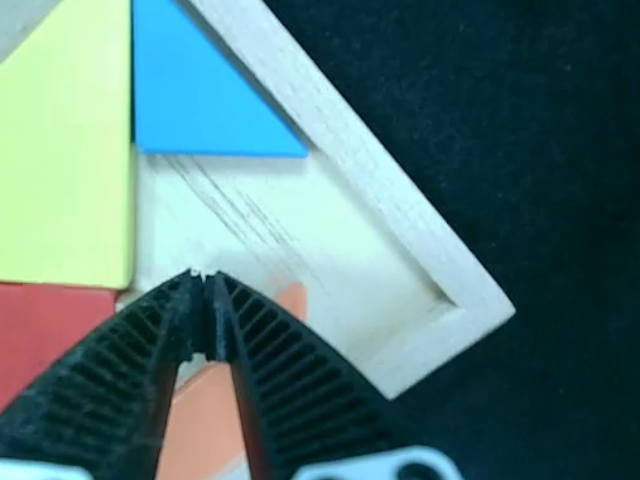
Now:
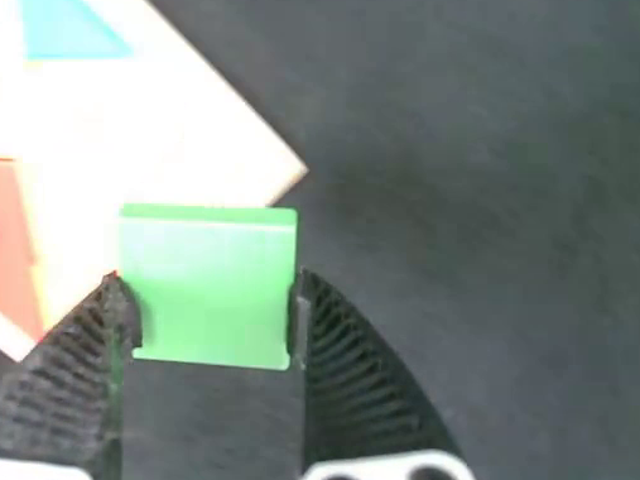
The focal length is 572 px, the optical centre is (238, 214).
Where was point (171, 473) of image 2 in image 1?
out of view
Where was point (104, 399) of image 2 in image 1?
on the gripper
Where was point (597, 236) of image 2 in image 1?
out of view
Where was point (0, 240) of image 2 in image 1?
hidden
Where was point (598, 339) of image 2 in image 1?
out of view
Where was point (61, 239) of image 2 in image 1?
hidden
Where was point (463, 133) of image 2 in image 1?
out of view
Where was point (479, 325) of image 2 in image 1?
out of view
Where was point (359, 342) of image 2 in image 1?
on the gripper
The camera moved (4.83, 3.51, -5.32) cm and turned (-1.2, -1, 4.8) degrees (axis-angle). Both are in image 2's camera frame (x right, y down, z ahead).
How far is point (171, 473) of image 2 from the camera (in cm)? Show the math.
Match in image 1: out of view, so can't triangulate
Depth ≈ 23.2 cm
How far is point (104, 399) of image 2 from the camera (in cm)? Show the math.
Match in image 1: it moves with the camera, so can't triangulate
Depth ≈ 9.1 cm
